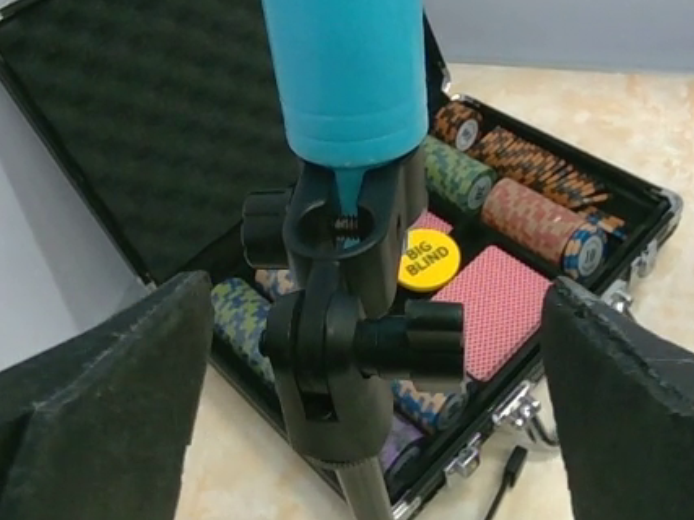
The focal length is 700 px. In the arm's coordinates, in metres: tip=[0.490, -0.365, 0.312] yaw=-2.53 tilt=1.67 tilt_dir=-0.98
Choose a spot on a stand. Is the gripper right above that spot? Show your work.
Stand: pixel (345, 346)
Where the gripper would land: (368, 296)
Gap right in the picture ≈ -0.001 m
Gap up in the picture ≈ -0.025 m
Picture right, in the arm's axes = (cos(yaw), sin(yaw)) = (cos(-2.53), sin(-2.53)) = (-0.819, -0.574)
Picture up, in the arm's axes = (-sin(yaw), cos(yaw)) = (0.574, -0.819)
Move = gap right * picture right + gap up * picture up = -0.001 * (-0.819, -0.574) + (-0.025) * (0.574, -0.819) = (-0.014, 0.021) m
New position = tip + move = (0.490, -0.365) + (-0.014, 0.021) = (0.476, -0.344) m
Distance to move = sqrt((-0.014)^2 + 0.021^2) = 0.025 m
Lined up (within 0.02 m)? 0.025 >= 0.02, so no
